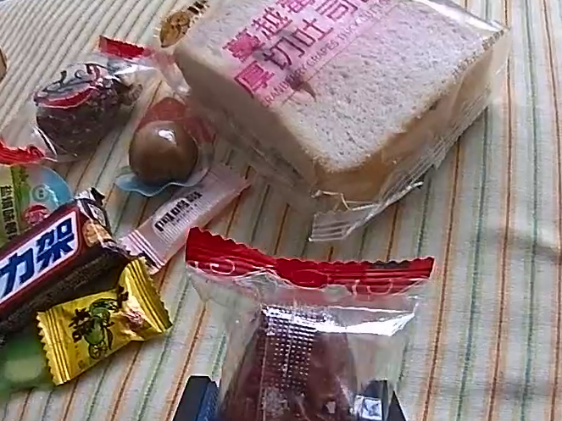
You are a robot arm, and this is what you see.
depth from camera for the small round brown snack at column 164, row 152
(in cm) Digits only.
18.8
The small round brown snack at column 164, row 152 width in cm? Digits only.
2.8
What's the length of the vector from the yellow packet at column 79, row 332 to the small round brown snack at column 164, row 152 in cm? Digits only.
7.2
